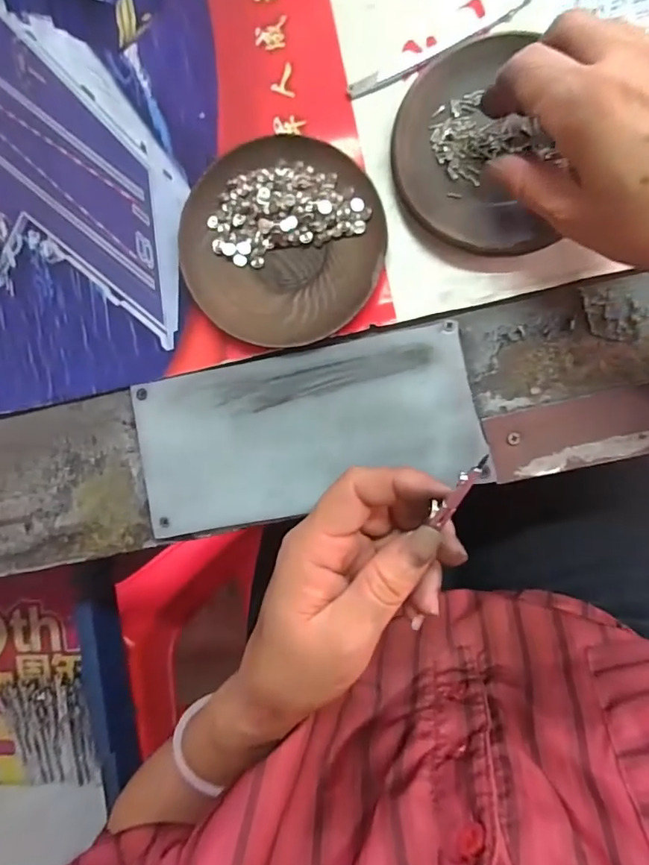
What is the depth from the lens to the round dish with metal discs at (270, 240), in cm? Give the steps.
Edges: (282, 134), (282, 348)
Real span parallel to the image plane ≈ 12.4 cm
Span in pixels = 348 − 134 = 214 px
Focal length ≈ 510 px
Depth = focal length × real span / span in pixels = 510 × 12.4 / 214 = 29.6 cm
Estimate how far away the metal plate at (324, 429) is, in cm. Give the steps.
Edges: (142, 466), (471, 397)
Real span parallel to the image plane ≈ 19.7 cm
Span in pixels = √((471 − 142)² + (466 − 397)²) = 336 px
Depth = focal length × real span / span in pixels = 510 × 19.7 / 336 = 29.9 cm
